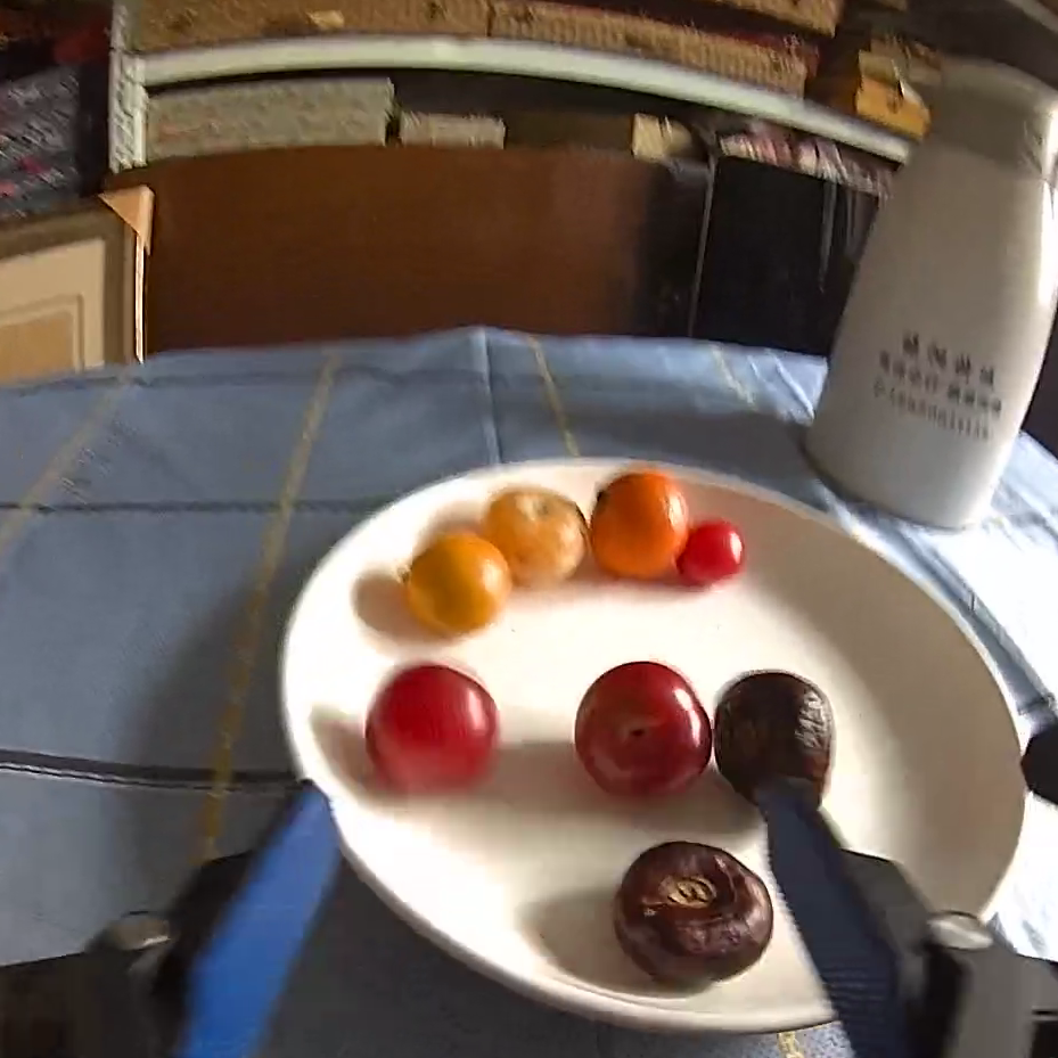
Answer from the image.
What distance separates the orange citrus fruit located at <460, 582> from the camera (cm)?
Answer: I'd estimate 24 cm.
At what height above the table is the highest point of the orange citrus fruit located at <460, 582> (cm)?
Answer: Its top is 4 cm up.
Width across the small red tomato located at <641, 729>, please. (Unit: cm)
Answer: 4 cm or so.
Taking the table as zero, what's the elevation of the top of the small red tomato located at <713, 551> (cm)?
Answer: Its top is 3 cm up.
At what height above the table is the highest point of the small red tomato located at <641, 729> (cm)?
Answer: It reaches 5 cm.
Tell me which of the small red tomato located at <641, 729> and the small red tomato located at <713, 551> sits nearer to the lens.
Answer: Should be the small red tomato located at <641, 729>.
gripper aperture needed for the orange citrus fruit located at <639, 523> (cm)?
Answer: Maybe 4 cm.
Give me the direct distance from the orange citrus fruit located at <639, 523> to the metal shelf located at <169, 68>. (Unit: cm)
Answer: About 107 cm, straight-line.
